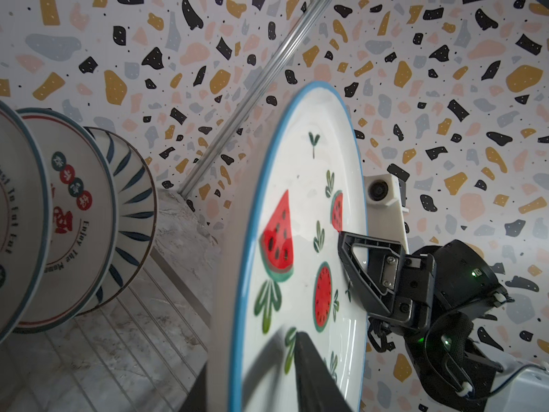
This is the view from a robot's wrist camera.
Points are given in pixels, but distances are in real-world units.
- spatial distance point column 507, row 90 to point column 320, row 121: 71.5 centimeters
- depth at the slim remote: can't see any slim remote
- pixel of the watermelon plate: column 298, row 171
